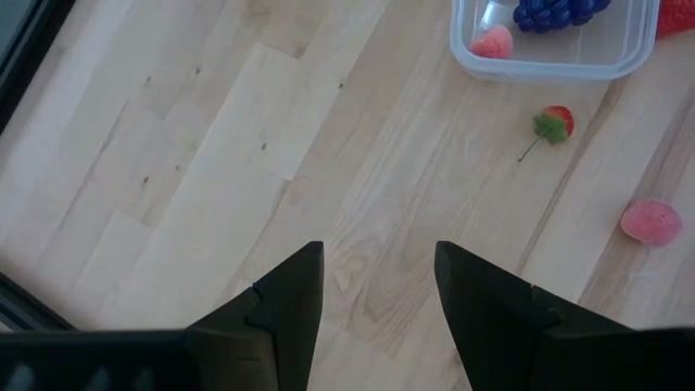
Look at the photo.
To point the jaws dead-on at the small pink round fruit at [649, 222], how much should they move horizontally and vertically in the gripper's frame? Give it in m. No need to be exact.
Right: 0.19 metres, down: 0.04 metres.

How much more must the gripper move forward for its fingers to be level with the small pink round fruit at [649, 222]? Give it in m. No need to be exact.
Roughly 0.12 metres.

